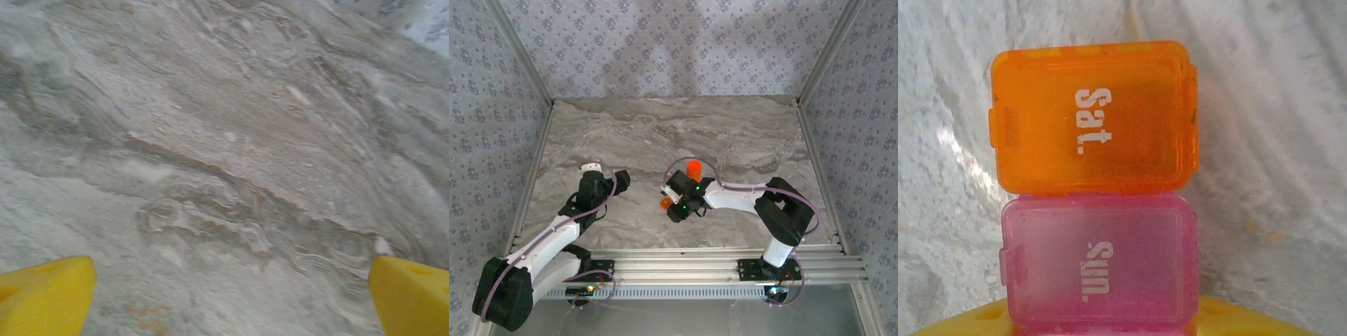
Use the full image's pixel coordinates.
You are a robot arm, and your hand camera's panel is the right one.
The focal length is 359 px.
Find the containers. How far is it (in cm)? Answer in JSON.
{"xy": [1097, 233], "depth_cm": 7.1}
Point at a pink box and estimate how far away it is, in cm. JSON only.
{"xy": [1099, 258], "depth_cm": 7.2}
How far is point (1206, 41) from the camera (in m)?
0.091
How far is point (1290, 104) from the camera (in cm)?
8.9
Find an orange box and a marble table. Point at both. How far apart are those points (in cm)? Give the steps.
Orange box: at (1095, 115), depth: about 6.8 cm
Marble table: at (1289, 141), depth: about 9.0 cm
Difference in the image plane: about 4.9 cm
Depth difference = 9.0 - 6.8 = 2.2 cm
Straight-line distance = sqrt(difference in the image plane^2 + depth difference^2) = sqrt(4.9^2 + 2.2^2) = 5.4 cm
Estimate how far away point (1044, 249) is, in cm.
7.3
